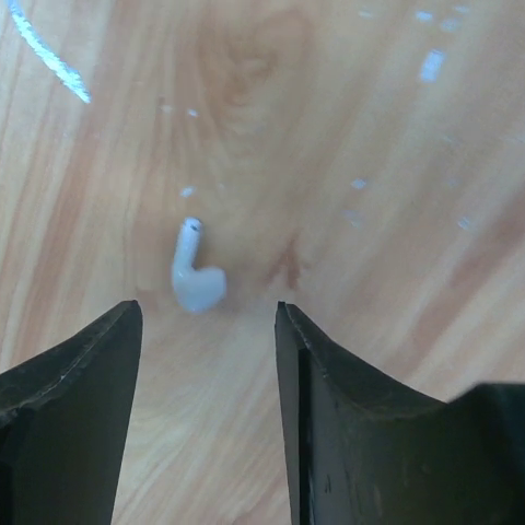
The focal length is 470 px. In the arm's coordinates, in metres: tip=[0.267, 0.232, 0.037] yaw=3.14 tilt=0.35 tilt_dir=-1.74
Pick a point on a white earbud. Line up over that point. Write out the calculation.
White earbud: pixel (198, 284)
Spot straight below the gripper: (201, 281)
Error right in the image: about -0.002 m
Error up in the image: about -0.002 m
Image right, in the arm's axes = (cos(yaw), sin(yaw)) = (cos(3.14), sin(3.14)) = (-1.000, 0.002)
Image up, in the arm's axes = (-sin(yaw), cos(yaw)) = (-0.002, -1.000)
Move = error right * image right + error up * image up = -0.002 * (-1.000, 0.002) + (-0.002) * (-0.002, -1.000) = (0.002, 0.002) m
Target = tip + move = (0.267, 0.232) + (0.002, 0.002) = (0.269, 0.234) m
Length of the move = sqrt(0.002^2 + 0.002^2) = 0.003 m
Lined up to begin with (within 0.02 m)? 0.003 < 0.02, so yes
